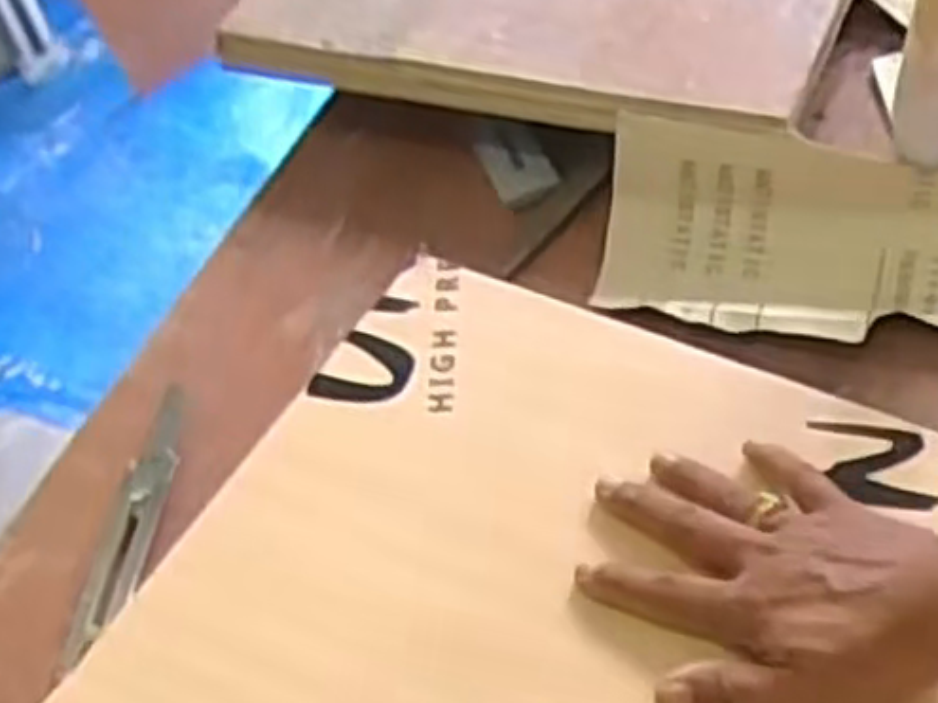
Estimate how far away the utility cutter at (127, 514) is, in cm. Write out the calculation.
Edge pixels: (178, 385), (72, 669)
Real size across the line of sight ≈ 15.8 cm
Apparent size = sqrt((178 - 72)^2 + (669 - 385)^2) = 303 px
Focal length ≈ 1310 px
Depth = focal length * real size / apparent size = 1310 * 15.8 / 303 = 68.3 cm
